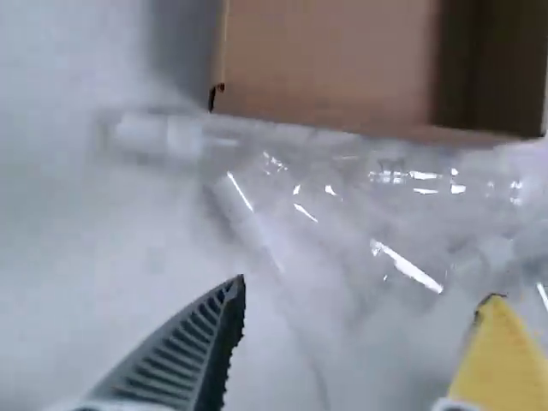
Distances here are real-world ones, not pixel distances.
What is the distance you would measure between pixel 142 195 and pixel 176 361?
0.130 meters

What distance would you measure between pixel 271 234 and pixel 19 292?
0.425 ft

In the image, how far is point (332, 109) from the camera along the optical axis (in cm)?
22.0

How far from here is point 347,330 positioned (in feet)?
0.762

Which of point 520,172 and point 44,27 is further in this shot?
point 520,172

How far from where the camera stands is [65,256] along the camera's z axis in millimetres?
194

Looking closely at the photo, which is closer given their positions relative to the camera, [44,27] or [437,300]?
[44,27]

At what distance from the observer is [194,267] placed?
0.685 feet

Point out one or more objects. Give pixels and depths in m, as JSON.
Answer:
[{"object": "box wall", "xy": [334, 60], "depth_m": 0.219}]

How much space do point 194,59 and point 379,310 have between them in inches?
7.02

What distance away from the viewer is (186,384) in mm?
82

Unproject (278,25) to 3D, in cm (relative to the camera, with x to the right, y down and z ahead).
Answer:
(0.2, -9.9, 21.1)

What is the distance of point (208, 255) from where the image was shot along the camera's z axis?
21.0 cm

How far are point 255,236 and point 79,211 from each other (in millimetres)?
91

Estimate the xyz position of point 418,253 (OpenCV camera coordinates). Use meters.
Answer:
(0.088, 0.029, 0.238)

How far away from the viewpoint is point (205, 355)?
0.294ft

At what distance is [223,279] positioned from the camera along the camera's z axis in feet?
0.699
